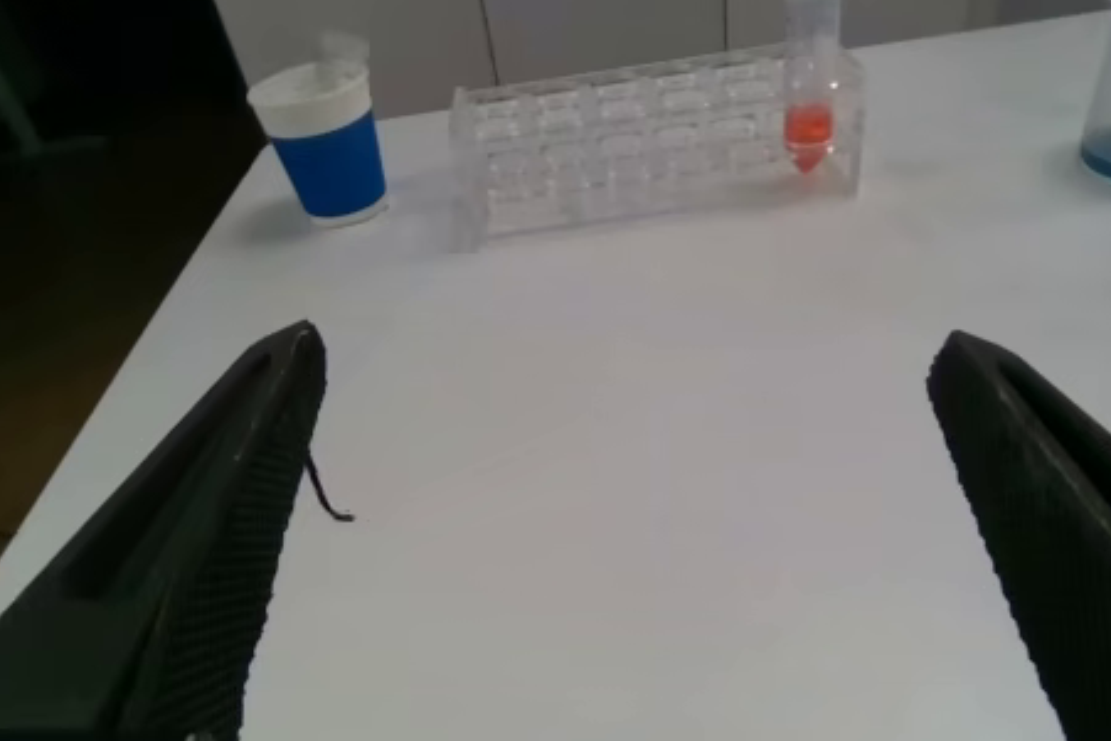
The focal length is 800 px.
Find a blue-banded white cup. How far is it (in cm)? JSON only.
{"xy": [311, 99], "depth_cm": 48.5}
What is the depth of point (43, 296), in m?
2.220
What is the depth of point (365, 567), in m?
0.318
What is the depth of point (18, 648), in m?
0.069
